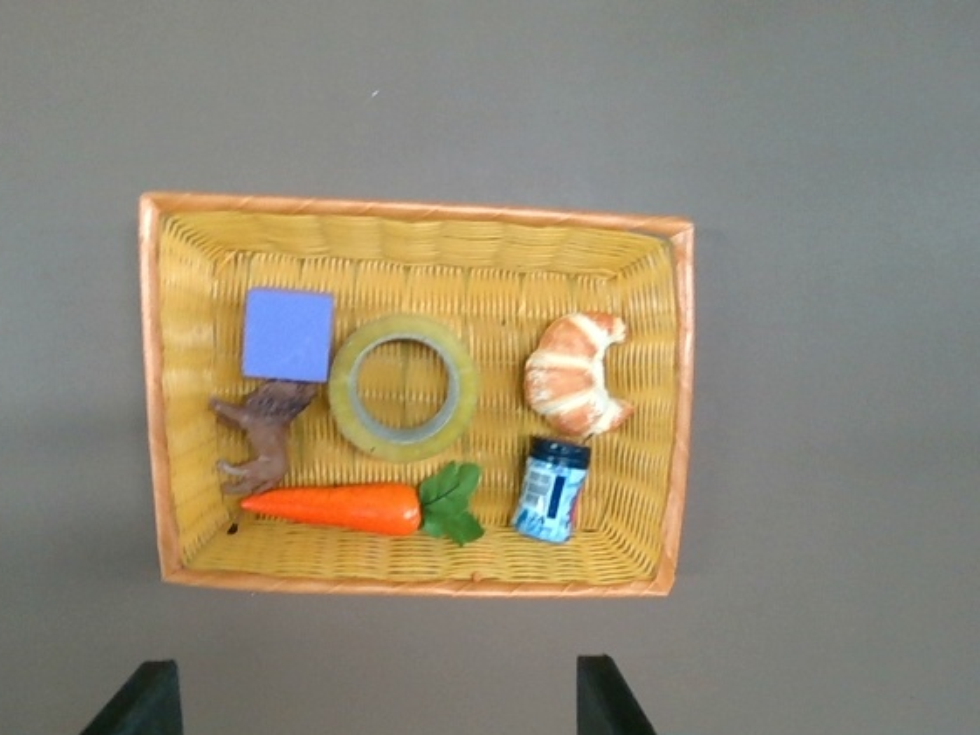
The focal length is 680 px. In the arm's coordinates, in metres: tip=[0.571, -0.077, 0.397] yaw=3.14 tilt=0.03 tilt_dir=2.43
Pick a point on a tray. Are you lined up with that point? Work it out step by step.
Tray: at (413, 213)
Going straight down, the gripper lands at: (395, 436)
Error right in the image ≈ 0.016 m
Error up in the image ≈ 0.162 m
Image right, in the arm's axes = (cos(yaw), sin(yaw)) = (cos(3.14), sin(3.14)) = (-1.000, 0.002)
Image up, in the arm's axes = (-sin(yaw), cos(yaw)) = (-0.002, -1.000)
Move = error right × image right + error up × image up = 0.016 × (-1.000, 0.002) + 0.162 × (-0.002, -1.000) = (-0.016, -0.162) m
New position = tip + move = (0.571, -0.077) + (-0.016, -0.162) = (0.555, -0.239) m
Distance to move = √((-0.016)² + (-0.162)²) = 0.163 m
Lined up (within 0.02 m)? 0.163 ≥ 0.02, so no
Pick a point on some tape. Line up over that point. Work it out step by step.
Tape: at (465, 393)
Going straight down, the gripper lands at: (395, 436)
Error right in the image ≈ 0.053 m
Error up in the image ≈ 0.033 m
Image right, in the arm's axes = (cos(yaw), sin(yaw)) = (cos(3.14), sin(3.14)) = (-1.000, 0.002)
Image up, in the arm's axes = (-sin(yaw), cos(yaw)) = (-0.002, -1.000)
Move = error right × image right + error up × image up = 0.053 × (-1.000, 0.002) + 0.033 × (-0.002, -1.000) = (-0.053, -0.033) m
New position = tip + move = (0.571, -0.077) + (-0.053, -0.033) = (0.518, -0.110) m
Distance to move = √((-0.053)² + (-0.033)²) = 0.062 m
Lined up before moving (within 0.02 m)? 0.062 ≥ 0.02, so no
